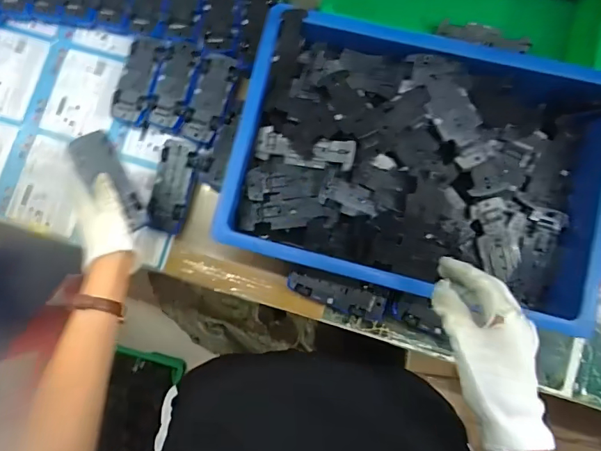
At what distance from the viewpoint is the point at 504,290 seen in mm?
413

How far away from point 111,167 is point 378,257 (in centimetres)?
34.2

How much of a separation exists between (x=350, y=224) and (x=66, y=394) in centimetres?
35.9

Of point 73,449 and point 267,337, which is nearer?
point 73,449

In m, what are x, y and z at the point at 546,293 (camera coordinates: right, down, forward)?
(0.294, 0.081, 0.587)

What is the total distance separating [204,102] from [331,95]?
0.18m

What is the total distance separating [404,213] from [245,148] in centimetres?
20.5

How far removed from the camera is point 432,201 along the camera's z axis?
55.0cm

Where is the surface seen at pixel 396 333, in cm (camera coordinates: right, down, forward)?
(12.7, 14.8, 64.3)

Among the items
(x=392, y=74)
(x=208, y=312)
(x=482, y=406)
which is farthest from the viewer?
(x=208, y=312)

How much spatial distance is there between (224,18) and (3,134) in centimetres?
38.1

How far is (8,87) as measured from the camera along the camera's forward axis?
25.42 inches

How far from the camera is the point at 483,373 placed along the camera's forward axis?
384 millimetres

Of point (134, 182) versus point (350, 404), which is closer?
point (350, 404)

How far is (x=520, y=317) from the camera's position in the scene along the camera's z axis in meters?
0.40

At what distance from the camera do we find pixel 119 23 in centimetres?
63.5

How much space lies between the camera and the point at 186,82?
612 mm

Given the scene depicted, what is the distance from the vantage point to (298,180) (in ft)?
1.88

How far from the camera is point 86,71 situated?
0.64 m

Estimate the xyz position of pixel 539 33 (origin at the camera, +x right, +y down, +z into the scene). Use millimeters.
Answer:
(333, -273, 668)

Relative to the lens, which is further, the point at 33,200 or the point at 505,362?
the point at 33,200

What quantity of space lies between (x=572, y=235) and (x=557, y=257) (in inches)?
1.24

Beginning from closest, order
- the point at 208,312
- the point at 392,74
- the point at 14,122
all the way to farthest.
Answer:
the point at 392,74 → the point at 14,122 → the point at 208,312
